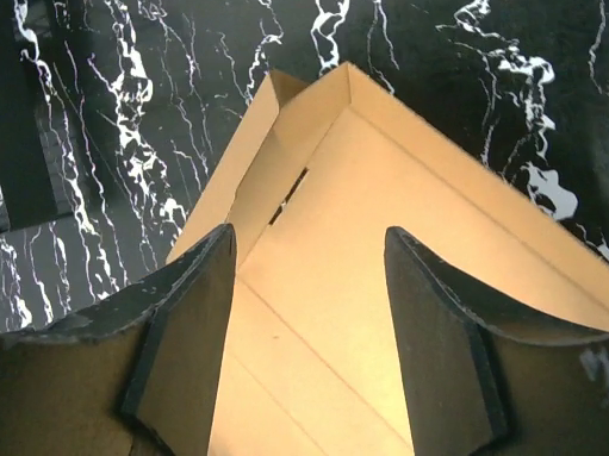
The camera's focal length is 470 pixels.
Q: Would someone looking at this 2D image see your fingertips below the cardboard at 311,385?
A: no
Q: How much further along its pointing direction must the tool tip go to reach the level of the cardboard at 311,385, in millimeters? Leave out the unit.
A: 36
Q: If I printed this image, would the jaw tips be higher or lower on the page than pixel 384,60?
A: lower
